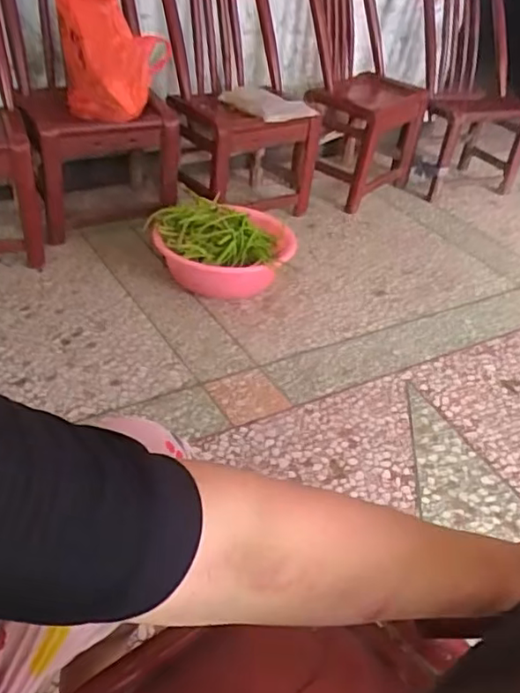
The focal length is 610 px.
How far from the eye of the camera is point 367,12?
7.466ft

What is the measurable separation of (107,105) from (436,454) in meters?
1.127

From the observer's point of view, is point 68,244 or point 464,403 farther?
point 68,244

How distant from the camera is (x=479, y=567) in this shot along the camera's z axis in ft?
1.226

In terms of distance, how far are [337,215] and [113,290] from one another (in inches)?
35.57

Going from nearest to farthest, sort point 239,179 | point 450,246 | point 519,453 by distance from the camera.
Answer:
point 519,453 → point 450,246 → point 239,179

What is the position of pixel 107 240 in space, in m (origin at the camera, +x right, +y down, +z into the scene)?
(-0.426, -0.293, 1.736)

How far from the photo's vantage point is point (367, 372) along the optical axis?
1.412m

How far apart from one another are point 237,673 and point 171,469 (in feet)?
1.004

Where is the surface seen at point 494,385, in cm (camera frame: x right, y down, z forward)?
(55.7, 9.3, 143.7)

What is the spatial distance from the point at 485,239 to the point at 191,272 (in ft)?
3.791

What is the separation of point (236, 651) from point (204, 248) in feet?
3.777

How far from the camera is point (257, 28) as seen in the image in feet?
6.339

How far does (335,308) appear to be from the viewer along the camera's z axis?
161.1 centimetres

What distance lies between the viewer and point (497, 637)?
386mm

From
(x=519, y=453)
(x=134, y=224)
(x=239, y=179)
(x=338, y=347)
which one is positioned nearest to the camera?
(x=519, y=453)

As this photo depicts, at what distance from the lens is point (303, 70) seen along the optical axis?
221.8 cm

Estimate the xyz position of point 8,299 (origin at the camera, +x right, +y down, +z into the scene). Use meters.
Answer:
(-0.613, -0.111, 1.493)

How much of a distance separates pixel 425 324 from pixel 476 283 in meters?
0.333

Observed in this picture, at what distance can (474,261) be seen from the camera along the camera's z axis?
1985 millimetres

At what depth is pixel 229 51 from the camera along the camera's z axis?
5.821 feet

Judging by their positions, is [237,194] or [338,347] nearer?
[338,347]
